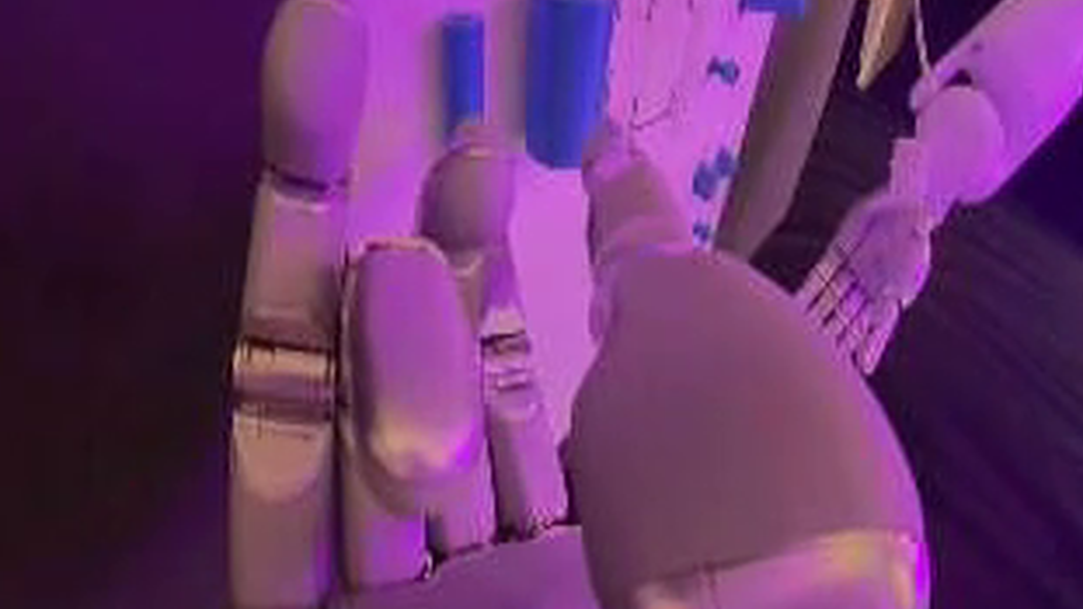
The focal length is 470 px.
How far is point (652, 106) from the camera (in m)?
0.242
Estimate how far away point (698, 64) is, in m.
0.295
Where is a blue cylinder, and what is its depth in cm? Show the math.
Pixel: (565, 57)
Edges: (527, 68), (607, 75)
Size in the image = √((607 - 527)² + (75 - 68)²) = 80 px
Physical size ≈ 3.1 cm
Depth = focal length · physical size / size in the image = 470 · 3.1 / 80 = 18.2 cm
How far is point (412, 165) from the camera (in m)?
0.169
